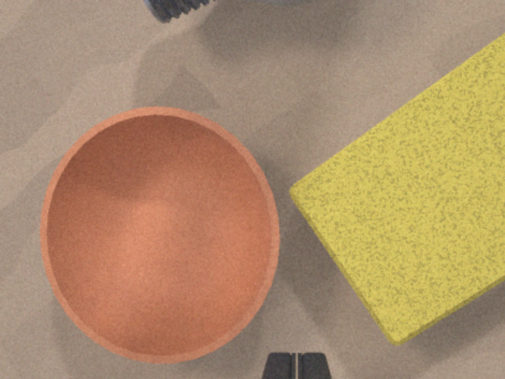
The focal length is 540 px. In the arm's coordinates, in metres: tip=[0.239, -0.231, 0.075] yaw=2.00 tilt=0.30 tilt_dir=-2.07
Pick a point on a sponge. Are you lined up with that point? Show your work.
Sponge: at (477, 178)
Spot straight below the gripper: (316, 338)
Gap right in the picture ≈ 0.059 m
Gap up in the picture ≈ 0.064 m
Picture right, in the arm's axes = (cos(yaw), sin(yaw)) = (cos(2.00), sin(2.00)) = (-0.416, 0.909)
Picture up, in the arm's axes = (-sin(yaw), cos(yaw)) = (-0.909, -0.416)
Move = gap right * picture right + gap up * picture up = 0.059 * (-0.416, 0.909) + 0.064 * (-0.909, -0.416) = (-0.083, 0.027) m
Target = tip + move = (0.239, -0.231) + (-0.083, 0.027) = (0.156, -0.204) m
Distance to move = sqrt((-0.083)^2 + 0.027^2) = 0.087 m
Lined up (within 0.02 m)? 0.087 >= 0.02, so no
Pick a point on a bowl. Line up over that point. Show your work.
Bowl: at (159, 235)
Spot straight below the gripper: (316, 338)
Gap right in the picture ≈ -0.068 m
Gap up in the picture ≈ 0.042 m
Picture right, in the arm's axes = (cos(yaw), sin(yaw)) = (cos(2.00), sin(2.00)) = (-0.416, 0.909)
Picture up, in the arm's axes = (-sin(yaw), cos(yaw)) = (-0.909, -0.416)
Move = gap right * picture right + gap up * picture up = -0.068 * (-0.416, 0.909) + 0.042 * (-0.909, -0.416) = (-0.010, -0.079) m
Target = tip + move = (0.239, -0.231) + (-0.010, -0.079) = (0.229, -0.310) m
Distance to move = sqrt((-0.010)^2 + (-0.079)^2) = 0.080 m
Lined up to begin with (within 0.02 m)? 0.080 >= 0.02, so no
